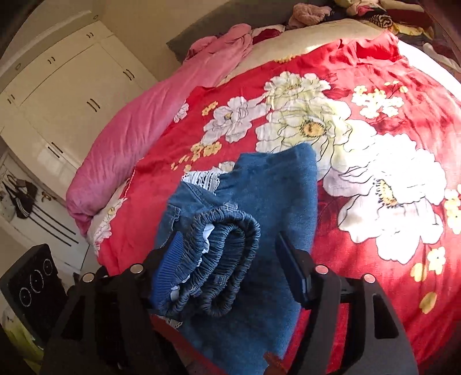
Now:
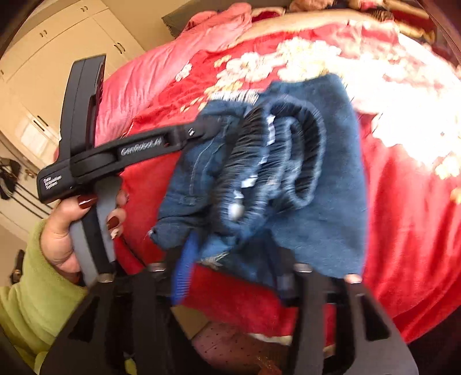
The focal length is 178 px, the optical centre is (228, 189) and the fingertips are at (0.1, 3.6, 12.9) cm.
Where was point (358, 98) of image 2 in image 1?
[333, 173]
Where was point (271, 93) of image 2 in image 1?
[233, 176]
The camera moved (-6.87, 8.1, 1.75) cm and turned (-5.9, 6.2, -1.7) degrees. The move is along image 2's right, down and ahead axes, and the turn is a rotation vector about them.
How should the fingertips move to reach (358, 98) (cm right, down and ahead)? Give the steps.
In image 1: (333, 173)
Lens distortion: too large to triangulate
Depth: about 15.7 cm
Right of the camera: about 16.5 cm
Down from the camera: about -11.6 cm
Offset = (right, down, depth) - fingertips = (16.5, -11.6, 15.7) - (0.1, 3.6, 12.9) = (16.4, -15.2, 2.8) cm
Between the fingers? no
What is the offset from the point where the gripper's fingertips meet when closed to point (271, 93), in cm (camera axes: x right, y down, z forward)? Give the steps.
In image 1: (233, 176)
Lens distortion: too large to triangulate
Depth: about 18.8 cm
Right of the camera: about 5.1 cm
Down from the camera: about -11.6 cm
Offset = (right, down, depth) - fingertips = (5.1, -11.6, 18.8) - (0.1, 3.6, 12.9) = (5.0, -15.2, 5.9) cm
Between the fingers? no
